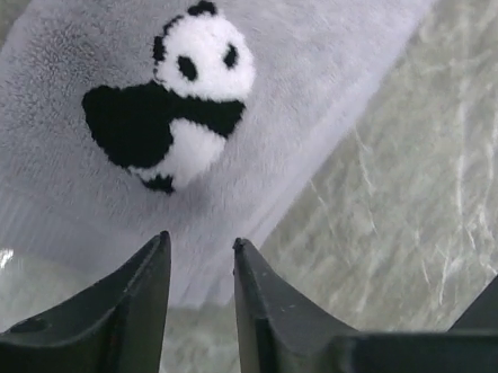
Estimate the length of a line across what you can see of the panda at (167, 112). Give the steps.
Physical size ≈ 6.5 cm
Edge pixels: (111, 162), (246, 44)
Apparent size = √((246 - 111)² + (162 - 44)²) = 179 px
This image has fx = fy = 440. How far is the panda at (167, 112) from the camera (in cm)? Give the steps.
Distance from the camera = focal length · physical size / apparent size = 440 · 6.5 / 179 = 16.0 cm
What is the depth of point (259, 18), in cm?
16.1
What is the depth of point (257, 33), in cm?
16.2
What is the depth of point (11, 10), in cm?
13.3
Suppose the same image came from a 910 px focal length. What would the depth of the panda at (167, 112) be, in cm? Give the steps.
Distance from the camera = focal length · physical size / apparent size = 910 · 6.5 / 179 = 33.0 cm
